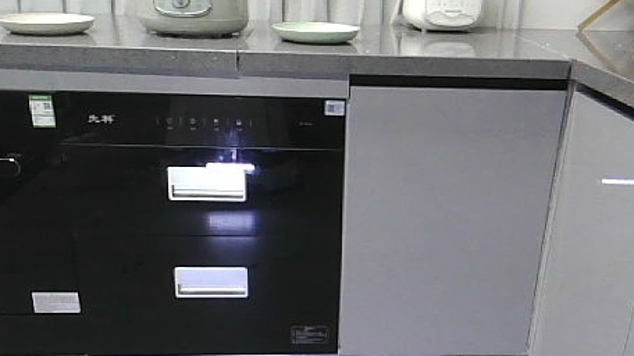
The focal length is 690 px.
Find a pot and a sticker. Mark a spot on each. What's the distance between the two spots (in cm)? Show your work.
Pot: pixel (180, 2), depth ≈ 152.9 cm
Sticker: pixel (41, 102), depth ≈ 137.1 cm
Gap across the image ≈ 34.2 cm
Depth gap = 152.9 − 137.1 = 15.8 cm
Straight-line distance = √(gap across the image² + depth gap²) = √(34.2² + 15.8²) = 37.7 cm
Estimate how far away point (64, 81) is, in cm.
136.3
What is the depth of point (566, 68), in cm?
141.7
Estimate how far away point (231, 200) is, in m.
1.477
